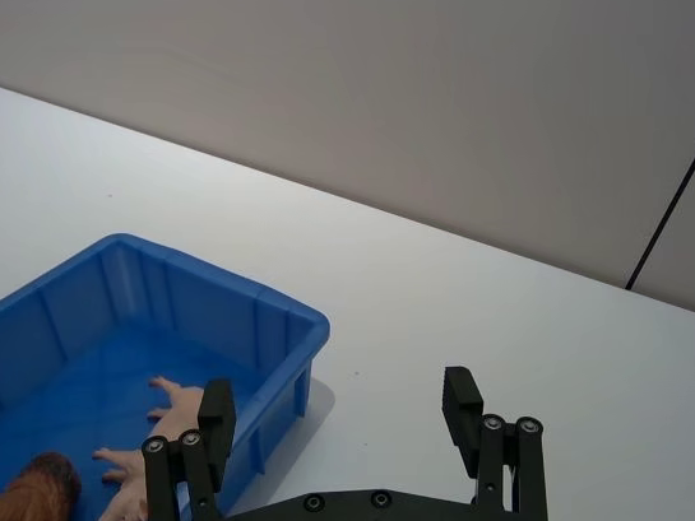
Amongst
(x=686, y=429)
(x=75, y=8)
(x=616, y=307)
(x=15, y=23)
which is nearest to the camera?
(x=686, y=429)

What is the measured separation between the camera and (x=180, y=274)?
325 mm

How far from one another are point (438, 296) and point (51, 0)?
1.944ft

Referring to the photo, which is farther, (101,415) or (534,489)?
(101,415)

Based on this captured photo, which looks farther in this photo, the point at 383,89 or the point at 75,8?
the point at 75,8

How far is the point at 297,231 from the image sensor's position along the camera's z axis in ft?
1.609

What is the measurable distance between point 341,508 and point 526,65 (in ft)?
1.281

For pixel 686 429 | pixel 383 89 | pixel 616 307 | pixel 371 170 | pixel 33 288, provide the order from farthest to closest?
pixel 371 170 > pixel 383 89 > pixel 616 307 > pixel 686 429 > pixel 33 288

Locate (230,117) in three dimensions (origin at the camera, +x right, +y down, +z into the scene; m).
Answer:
(-0.135, -0.165, 0.571)

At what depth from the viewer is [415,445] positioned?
0.315 m

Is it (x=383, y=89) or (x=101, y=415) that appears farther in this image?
(x=383, y=89)

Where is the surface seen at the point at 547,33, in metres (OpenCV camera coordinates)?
(0.153, -0.174, 0.388)

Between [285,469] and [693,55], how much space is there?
1.266ft

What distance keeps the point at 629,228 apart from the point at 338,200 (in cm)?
27.3

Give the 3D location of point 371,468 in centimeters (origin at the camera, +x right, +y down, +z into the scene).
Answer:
(1.4, 12.4, 29.9)

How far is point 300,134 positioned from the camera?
54.0 centimetres

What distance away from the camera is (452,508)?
0.366 ft

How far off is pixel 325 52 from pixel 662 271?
0.359 metres

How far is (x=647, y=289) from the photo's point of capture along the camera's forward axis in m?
0.450

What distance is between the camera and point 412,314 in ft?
1.346

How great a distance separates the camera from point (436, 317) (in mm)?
410

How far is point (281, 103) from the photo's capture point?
0.530 meters

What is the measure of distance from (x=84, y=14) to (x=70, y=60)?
0.255 ft
